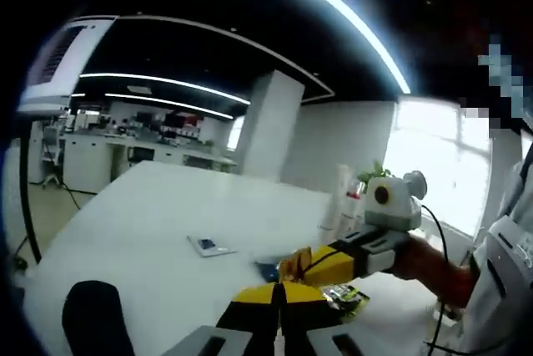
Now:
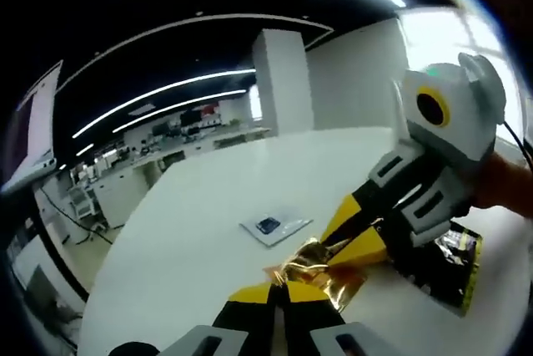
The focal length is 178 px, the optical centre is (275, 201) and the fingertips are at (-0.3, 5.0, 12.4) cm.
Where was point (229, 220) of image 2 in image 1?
[181, 230]
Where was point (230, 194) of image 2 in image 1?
[187, 211]
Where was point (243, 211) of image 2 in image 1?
[192, 228]
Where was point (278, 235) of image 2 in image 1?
[211, 252]
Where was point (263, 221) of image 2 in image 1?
[204, 240]
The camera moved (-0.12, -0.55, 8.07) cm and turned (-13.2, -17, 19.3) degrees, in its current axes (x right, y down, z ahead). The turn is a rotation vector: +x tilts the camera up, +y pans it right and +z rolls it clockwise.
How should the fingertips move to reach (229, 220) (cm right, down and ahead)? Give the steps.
In image 1: (181, 230)
Lens distortion: too large to triangulate
Depth ≈ 22.0 cm
Right of the camera = (x - centre x) · depth / focal length = (229 - 275) · 22.0 / 178 = -5.7 cm
Down from the camera = (y - centre y) · depth / focal length = (220 - 201) · 22.0 / 178 = 2.3 cm
Offset = (right, down, depth) - fingertips = (-5.7, 2.3, 22.0) - (-0.3, 5.0, 12.4) = (-5.4, -2.7, 9.6) cm
Between the fingers? no
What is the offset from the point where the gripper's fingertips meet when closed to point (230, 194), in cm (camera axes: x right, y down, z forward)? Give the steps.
In image 1: (187, 211)
Lens distortion: too large to triangulate
Depth ≈ 29.7 cm
Right of the camera ≈ -7.6 cm
Down from the camera ≈ -1.3 cm
Offset = (right, down, depth) - fingertips = (-7.6, -1.3, 29.7) - (-0.3, 5.0, 12.4) = (-7.3, -6.3, 17.3) cm
Between the fingers? no
